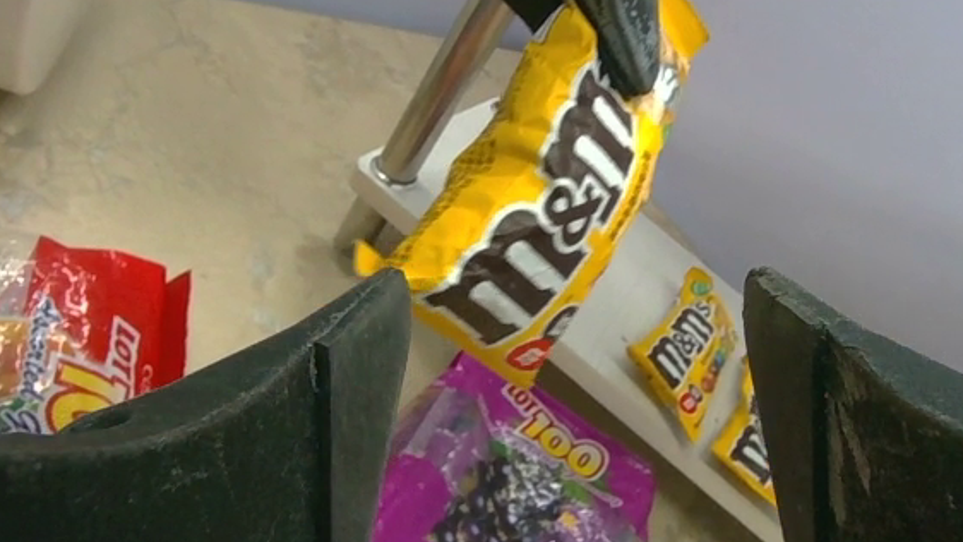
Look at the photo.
Q1. To make the red pouch at pixel (12, 330) bump the purple pouch at pixel (518, 493) by a sideways shove, should the shove go rightward or leftward, as the camera sees it?
Options: rightward | leftward
A1. rightward

Q2. If the screen darkens row by row starting at the top, which of the purple pouch at pixel (518, 493) or the red pouch at pixel (12, 330) goes dark first?
Options: the red pouch | the purple pouch
A2. the red pouch

Q3. Which way, right or left in the image, would the red pouch at pixel (12, 330) be shoved if the purple pouch at pixel (518, 493) were pushed straight into it?
Options: left | right
A3. left

Q4. Tearing strips off a print of this image starting at its bottom, which of the red pouch at pixel (12, 330) or the purple pouch at pixel (518, 493) is torn away first?
Options: the red pouch | the purple pouch
A4. the purple pouch

